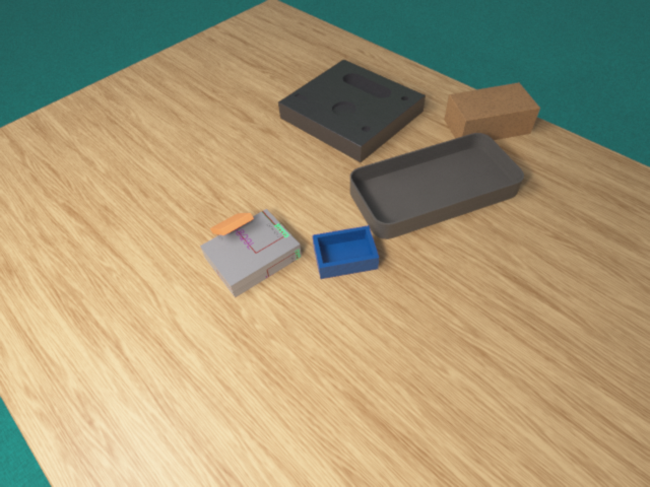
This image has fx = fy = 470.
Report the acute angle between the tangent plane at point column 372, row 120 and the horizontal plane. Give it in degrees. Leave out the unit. 0
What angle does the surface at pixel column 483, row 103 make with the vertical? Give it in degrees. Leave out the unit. 90
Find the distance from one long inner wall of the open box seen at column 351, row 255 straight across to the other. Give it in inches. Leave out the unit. 2
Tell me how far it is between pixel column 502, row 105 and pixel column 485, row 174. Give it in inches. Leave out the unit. 5
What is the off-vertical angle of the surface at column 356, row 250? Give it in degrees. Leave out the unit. 90
